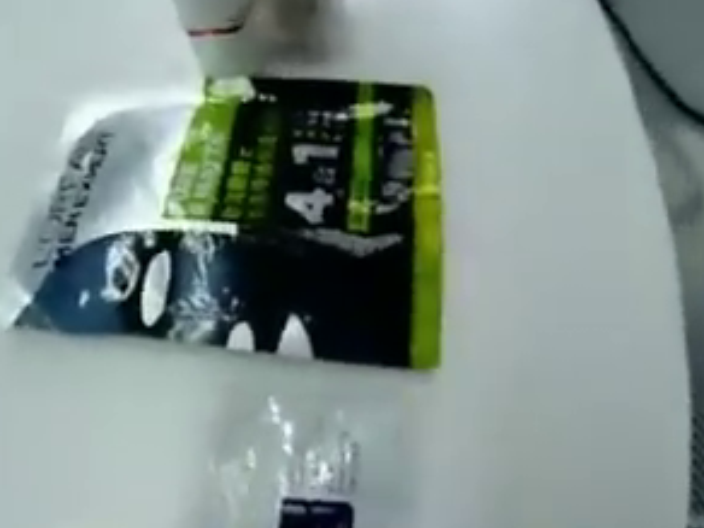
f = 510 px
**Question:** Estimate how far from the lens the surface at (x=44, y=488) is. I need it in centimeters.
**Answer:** Approximately 13.5 cm.

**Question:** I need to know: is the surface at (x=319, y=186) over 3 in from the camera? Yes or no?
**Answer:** Yes

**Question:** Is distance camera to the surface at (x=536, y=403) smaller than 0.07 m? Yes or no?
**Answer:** No

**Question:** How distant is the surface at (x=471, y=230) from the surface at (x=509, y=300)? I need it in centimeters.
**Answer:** About 2.9 cm.

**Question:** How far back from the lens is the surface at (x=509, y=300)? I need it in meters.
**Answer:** It's roughly 0.169 m from the lens.

